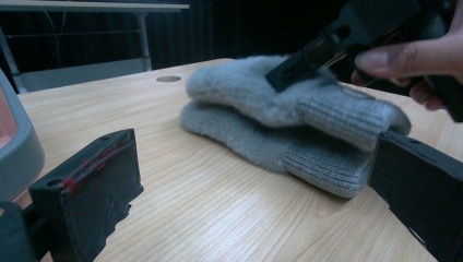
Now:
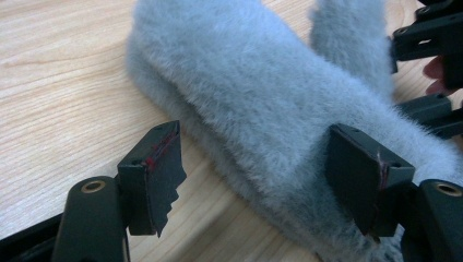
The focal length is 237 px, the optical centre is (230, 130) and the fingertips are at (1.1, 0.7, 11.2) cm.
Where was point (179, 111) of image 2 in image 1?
[211, 126]
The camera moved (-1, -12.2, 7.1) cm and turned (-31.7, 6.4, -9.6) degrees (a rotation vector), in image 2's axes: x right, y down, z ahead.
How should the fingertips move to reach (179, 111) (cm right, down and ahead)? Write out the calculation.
Same point in image 1: (211, 126)
Lens distortion: small
With the camera's turn undone = (211, 126) rotated by (31.7, -6.4, 9.6) degrees = (191, -30)
Shift in y = -30 - 111 = -141 px
Pixels from centre = -30 - 130 = -160 px
Depth = (focal length * move down - pixels from centre * move ahead) / shift = (237 * (-12.2) - (-160) * 7.1) / (-141) = (-2891.4 - (-1136)) / (-141) = -1755.4 / (-141) = 12.4 cm
Right of the camera = (x - centre x) * depth / focal length = (179 - 230) * 12.4 / 237 = -2.7 cm
Down from the camera = (y - centre y) * depth / focal length = (111 - 130) * 12.4 / 237 = -1.0 cm
From the fingertips = (right, down, depth) - fingertips = (-2.7, -1.0, 12.4) - (1.1, 0.7, 11.2) = (-3.8, -1.7, 1.2) cm
Between the fingers? no
